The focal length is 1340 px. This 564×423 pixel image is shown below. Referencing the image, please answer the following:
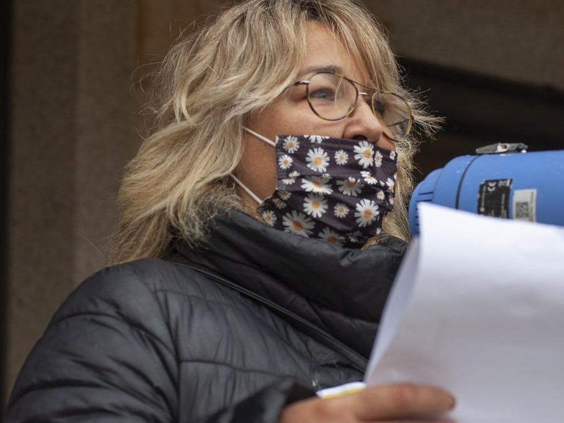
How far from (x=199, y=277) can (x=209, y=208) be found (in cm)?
13

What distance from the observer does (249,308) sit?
1.53 m

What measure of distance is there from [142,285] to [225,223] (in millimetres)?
157

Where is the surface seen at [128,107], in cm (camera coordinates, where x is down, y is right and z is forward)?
(-35, -53, 461)

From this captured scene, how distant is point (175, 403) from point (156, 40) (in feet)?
11.5

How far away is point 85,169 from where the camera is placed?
4.45 meters

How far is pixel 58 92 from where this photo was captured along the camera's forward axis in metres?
4.59

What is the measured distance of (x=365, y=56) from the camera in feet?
6.01

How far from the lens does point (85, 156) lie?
4.46 m

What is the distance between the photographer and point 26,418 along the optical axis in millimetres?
1302

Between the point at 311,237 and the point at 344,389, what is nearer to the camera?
the point at 344,389

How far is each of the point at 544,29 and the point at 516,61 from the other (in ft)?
0.59

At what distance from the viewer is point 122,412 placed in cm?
129

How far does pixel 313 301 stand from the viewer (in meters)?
1.54

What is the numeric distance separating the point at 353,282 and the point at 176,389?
25 centimetres

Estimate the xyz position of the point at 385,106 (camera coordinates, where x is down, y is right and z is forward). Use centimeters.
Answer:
(-15, 15, 190)

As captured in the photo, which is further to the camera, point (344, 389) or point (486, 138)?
point (486, 138)

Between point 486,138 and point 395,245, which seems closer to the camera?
point 395,245

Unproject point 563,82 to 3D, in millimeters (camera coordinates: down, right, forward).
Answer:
(-572, 1247, 5889)

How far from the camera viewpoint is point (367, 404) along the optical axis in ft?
3.22

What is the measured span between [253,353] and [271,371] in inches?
1.1

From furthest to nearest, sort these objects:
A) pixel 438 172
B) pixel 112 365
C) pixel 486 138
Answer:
pixel 486 138 > pixel 438 172 > pixel 112 365

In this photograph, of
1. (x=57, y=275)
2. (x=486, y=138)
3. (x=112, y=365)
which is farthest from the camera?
(x=486, y=138)
